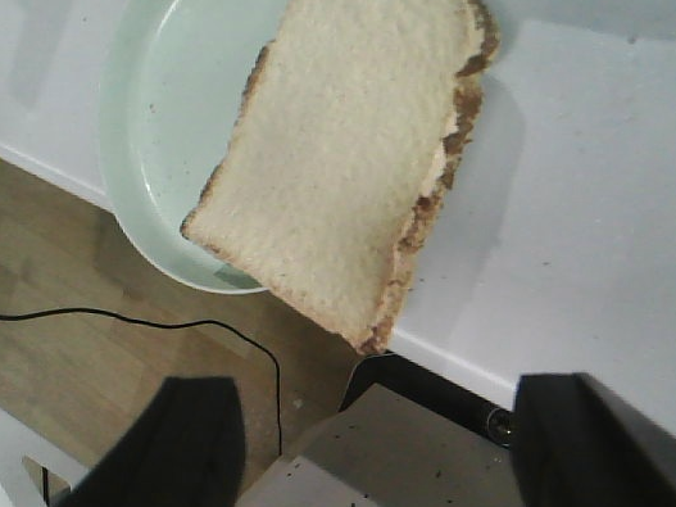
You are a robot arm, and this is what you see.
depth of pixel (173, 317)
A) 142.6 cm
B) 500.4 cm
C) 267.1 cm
A) 142.6 cm

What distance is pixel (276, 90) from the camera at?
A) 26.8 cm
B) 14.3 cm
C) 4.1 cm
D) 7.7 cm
A) 26.8 cm

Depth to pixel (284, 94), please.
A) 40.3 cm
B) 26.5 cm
B) 26.5 cm

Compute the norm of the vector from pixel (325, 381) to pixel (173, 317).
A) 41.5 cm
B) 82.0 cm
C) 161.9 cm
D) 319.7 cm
A) 41.5 cm

